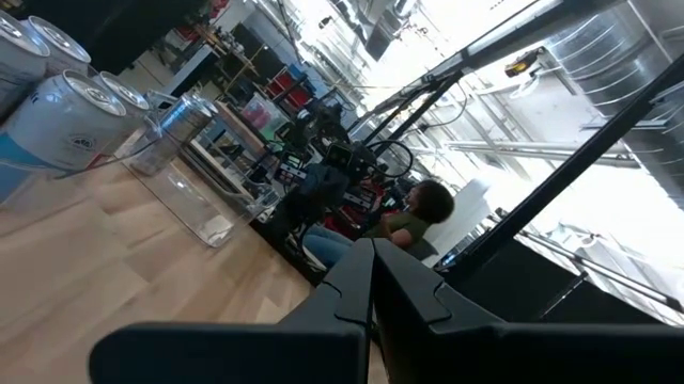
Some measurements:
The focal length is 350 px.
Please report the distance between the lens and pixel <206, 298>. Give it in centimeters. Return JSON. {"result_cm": 43.2}
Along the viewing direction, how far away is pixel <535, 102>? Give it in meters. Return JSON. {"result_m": 3.737}
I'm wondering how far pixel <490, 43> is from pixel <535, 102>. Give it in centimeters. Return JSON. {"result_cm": 171.0}
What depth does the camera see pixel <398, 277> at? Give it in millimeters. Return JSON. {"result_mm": 77}
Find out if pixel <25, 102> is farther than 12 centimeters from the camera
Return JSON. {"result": true}
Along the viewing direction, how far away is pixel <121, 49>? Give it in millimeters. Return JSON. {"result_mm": 2698}
